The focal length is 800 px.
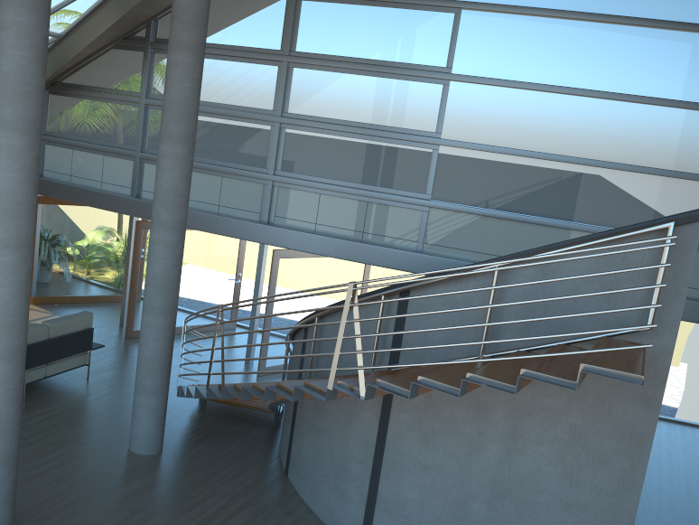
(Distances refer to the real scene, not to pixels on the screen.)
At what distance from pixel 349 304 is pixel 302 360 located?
3.11 metres

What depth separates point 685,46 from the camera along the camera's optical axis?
1061 centimetres

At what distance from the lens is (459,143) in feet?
37.1

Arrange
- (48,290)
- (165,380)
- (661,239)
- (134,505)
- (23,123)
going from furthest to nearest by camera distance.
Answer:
(48,290) → (165,380) → (134,505) → (23,123) → (661,239)

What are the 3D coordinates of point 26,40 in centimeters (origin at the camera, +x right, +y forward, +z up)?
(-244, 600, 168)

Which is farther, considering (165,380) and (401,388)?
(165,380)

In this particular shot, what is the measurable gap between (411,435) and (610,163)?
5692 millimetres

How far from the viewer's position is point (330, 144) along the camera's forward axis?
470 inches

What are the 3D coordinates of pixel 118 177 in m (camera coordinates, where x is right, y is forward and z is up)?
(-3.92, 13.49, 1.44)

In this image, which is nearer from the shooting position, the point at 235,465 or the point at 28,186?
the point at 28,186

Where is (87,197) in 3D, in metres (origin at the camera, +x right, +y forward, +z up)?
(-4.46, 13.48, 1.11)

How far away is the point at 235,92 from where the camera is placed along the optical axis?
40.7 feet

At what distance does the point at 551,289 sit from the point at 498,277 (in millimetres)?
407

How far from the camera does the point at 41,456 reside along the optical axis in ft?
27.4

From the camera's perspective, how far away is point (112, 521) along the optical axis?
7.29 meters

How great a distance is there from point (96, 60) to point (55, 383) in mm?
5892

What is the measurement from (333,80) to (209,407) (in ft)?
16.5

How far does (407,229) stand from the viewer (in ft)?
38.4

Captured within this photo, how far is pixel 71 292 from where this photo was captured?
1469cm

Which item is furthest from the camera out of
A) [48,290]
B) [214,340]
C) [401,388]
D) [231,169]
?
[48,290]

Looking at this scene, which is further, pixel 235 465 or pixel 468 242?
pixel 468 242

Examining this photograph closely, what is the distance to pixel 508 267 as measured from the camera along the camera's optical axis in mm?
4940

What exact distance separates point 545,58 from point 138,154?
6.59m
